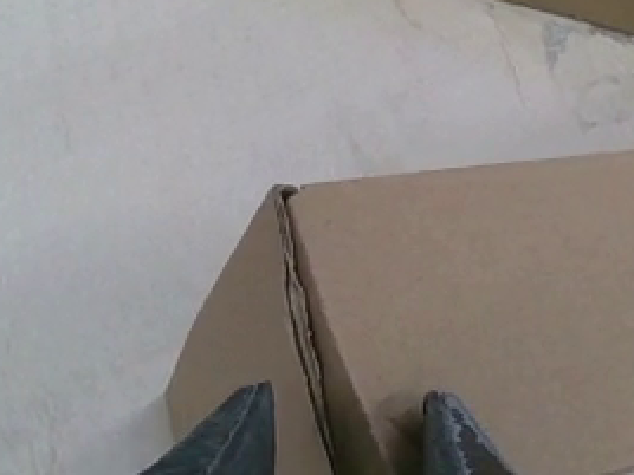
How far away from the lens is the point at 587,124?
1.363 feet

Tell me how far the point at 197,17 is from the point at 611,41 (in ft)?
0.650

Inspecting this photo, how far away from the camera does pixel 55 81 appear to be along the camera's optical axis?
362mm

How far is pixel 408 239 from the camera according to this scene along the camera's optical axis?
0.172 m

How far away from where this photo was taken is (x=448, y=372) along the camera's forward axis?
0.158m

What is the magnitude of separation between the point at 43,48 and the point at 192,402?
0.168 meters

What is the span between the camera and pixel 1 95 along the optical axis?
0.354 meters

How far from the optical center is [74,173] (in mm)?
349

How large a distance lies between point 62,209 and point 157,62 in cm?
7.3

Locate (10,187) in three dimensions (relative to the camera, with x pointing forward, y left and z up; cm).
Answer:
(34.2, 10.9, 1.8)

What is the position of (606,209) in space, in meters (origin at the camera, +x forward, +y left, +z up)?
(0.185, -0.060, 0.006)

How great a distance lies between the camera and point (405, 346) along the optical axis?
0.523 feet

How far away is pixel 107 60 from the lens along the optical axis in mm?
370

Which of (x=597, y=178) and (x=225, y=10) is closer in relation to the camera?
(x=597, y=178)

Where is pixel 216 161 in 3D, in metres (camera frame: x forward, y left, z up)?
(0.364, 0.038, 0.029)

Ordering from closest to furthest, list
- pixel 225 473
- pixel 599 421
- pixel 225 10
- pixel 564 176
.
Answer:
pixel 225 473 → pixel 599 421 → pixel 564 176 → pixel 225 10

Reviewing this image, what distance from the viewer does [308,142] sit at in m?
0.378

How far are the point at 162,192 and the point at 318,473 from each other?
0.210 m

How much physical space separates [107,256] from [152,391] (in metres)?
0.052

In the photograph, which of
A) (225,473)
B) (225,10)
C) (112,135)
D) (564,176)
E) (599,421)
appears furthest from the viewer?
(225,10)

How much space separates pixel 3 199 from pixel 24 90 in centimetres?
4.5

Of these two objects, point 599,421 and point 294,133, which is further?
point 294,133

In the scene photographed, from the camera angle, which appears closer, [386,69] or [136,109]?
[136,109]
